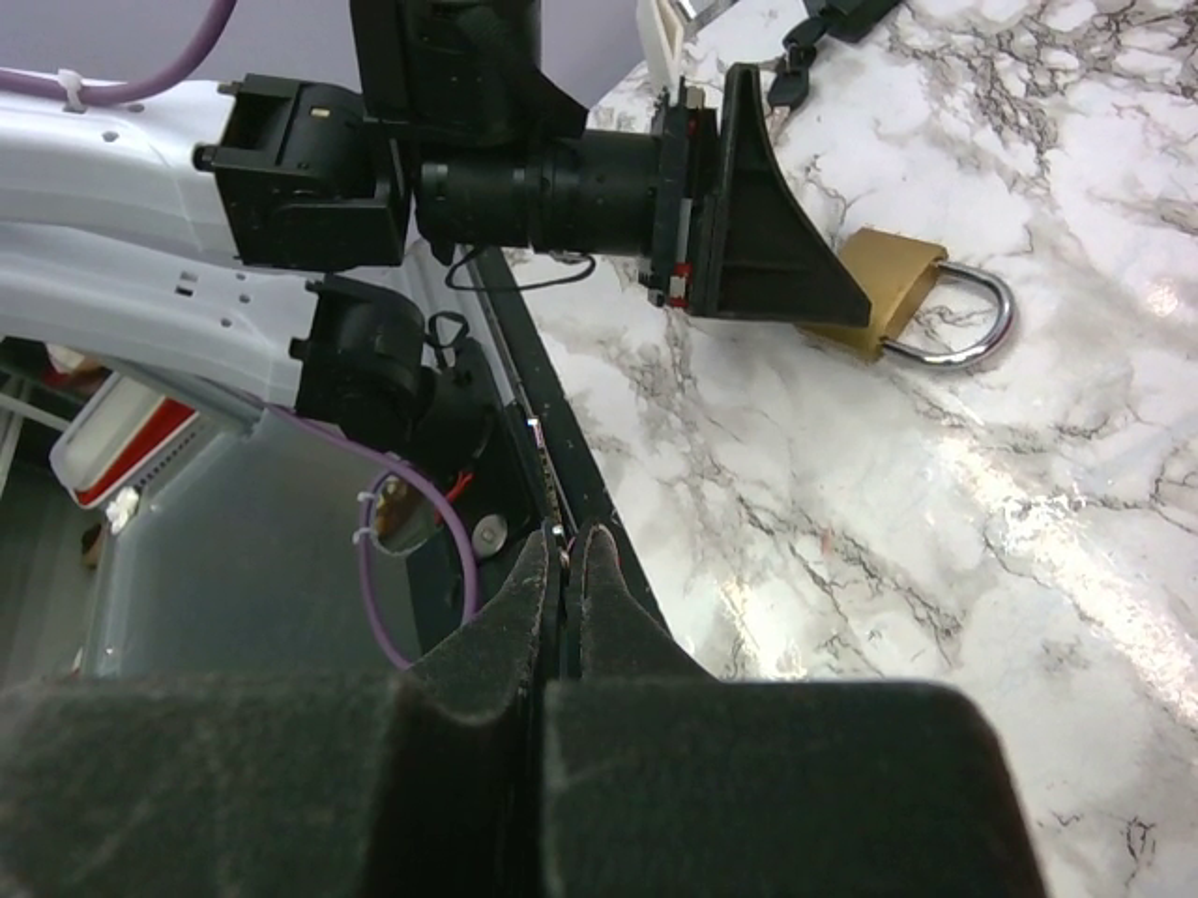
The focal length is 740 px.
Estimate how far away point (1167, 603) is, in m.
0.262
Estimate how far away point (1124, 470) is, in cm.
28.7
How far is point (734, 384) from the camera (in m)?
0.421
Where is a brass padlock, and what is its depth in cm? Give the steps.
Position in the image: (895, 270)
Edges: (896, 355), (944, 247)
Size in the image = sqrt((944 - 896)**2 + (355 - 247)**2) = 118 px
Physical size ~ 5.9 cm
Distance from the camera = focal length * physical size / size in the image = 740 * 5.9 / 118 = 37.0 cm
